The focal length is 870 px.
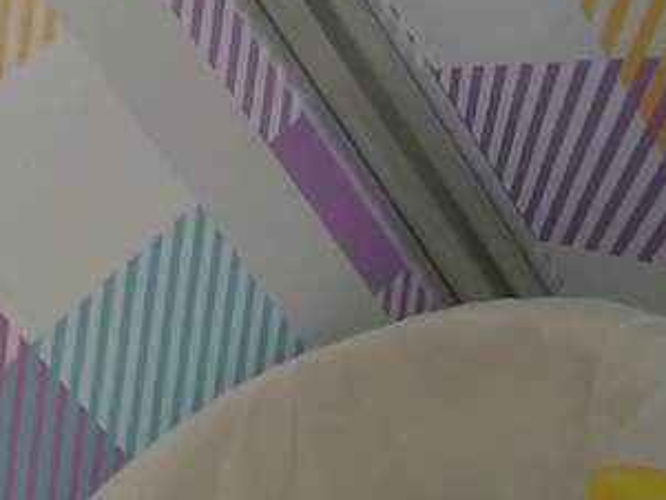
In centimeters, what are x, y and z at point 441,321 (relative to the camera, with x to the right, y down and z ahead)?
(3.1, 2.1, 27.1)

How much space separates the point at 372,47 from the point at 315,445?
0.151 meters

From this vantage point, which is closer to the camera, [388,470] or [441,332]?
[441,332]

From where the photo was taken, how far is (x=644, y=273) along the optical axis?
1.102 feet

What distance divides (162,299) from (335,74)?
11.4 centimetres

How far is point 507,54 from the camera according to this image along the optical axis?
30.0cm

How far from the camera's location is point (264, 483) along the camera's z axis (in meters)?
0.313

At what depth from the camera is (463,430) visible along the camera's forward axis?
0.285m

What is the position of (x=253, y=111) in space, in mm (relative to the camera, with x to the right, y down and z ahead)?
(-33, -57, 358)

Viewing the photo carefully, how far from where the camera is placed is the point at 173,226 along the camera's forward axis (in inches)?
13.78

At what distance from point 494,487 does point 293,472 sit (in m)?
0.067

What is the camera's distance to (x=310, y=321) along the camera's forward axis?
1.271ft

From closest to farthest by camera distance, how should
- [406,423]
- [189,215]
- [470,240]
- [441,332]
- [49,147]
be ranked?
[441,332] → [406,423] → [49,147] → [189,215] → [470,240]

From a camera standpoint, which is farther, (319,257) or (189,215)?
(319,257)

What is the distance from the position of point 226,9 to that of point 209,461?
17.5cm

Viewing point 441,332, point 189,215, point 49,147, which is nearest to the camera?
point 441,332

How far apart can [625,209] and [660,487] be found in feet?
0.783

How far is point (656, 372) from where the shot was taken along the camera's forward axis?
21.4 centimetres

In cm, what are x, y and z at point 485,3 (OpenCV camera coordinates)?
(4.9, -8.0, 29.0)

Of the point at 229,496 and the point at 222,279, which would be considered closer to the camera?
the point at 229,496

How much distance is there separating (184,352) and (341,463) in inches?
3.47

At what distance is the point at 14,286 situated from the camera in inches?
12.73

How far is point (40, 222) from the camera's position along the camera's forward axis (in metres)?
0.324
